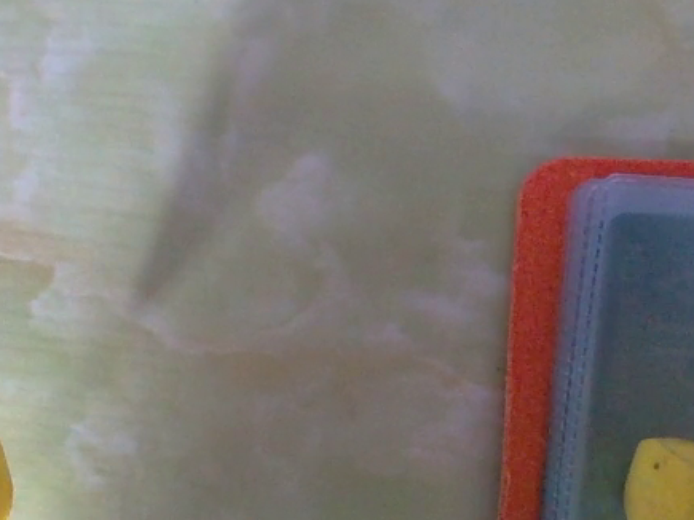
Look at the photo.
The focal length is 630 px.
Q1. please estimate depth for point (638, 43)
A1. about 10.0cm

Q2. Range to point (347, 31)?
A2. about 9.8cm

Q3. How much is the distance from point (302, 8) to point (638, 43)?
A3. about 5.4cm

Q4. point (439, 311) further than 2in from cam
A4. yes

